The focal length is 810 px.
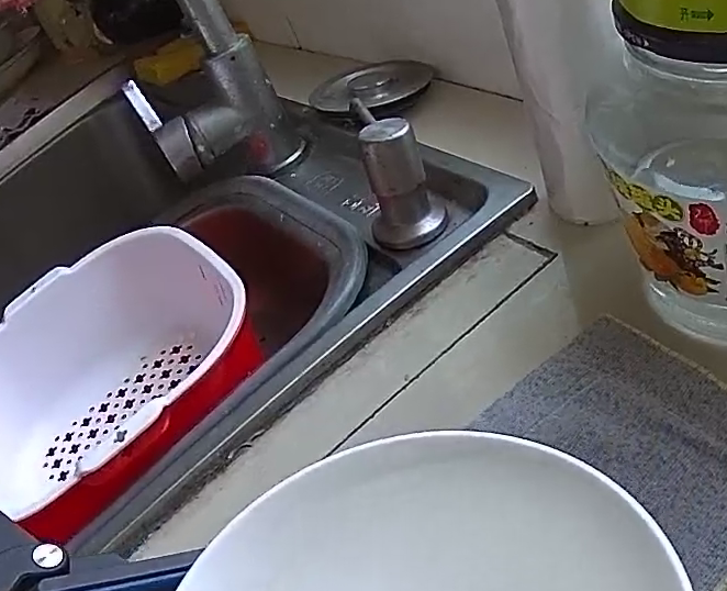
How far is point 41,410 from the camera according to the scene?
53.1cm

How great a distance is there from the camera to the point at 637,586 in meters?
0.128

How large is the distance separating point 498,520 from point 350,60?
55.4cm

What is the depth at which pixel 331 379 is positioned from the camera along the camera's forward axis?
379 mm

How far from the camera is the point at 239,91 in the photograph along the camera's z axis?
0.527m

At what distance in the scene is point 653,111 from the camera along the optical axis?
0.270m

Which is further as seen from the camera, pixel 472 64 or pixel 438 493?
pixel 472 64

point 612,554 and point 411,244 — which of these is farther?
point 411,244

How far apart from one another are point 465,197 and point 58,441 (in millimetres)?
316

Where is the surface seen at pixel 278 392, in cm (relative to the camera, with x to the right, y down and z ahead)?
(-3.9, 4.4, 37.5)

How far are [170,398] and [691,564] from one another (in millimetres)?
249

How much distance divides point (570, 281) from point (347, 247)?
132mm

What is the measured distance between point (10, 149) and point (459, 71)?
0.542 metres

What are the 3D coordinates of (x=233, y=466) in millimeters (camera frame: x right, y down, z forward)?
(-60, 75, 362)

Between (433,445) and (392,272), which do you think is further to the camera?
(392,272)

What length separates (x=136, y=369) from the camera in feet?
1.826

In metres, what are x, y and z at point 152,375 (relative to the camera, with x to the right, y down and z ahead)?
(-0.145, 0.051, 0.546)

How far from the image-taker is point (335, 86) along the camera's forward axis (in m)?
0.578

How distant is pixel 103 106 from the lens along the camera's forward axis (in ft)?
2.822

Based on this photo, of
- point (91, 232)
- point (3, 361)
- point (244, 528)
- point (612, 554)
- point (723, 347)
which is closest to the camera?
point (612, 554)

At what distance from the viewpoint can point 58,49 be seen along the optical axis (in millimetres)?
1041

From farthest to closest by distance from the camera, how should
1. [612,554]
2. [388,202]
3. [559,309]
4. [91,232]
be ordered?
[91,232]
[388,202]
[559,309]
[612,554]

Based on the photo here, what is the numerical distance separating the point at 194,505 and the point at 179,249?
204 mm
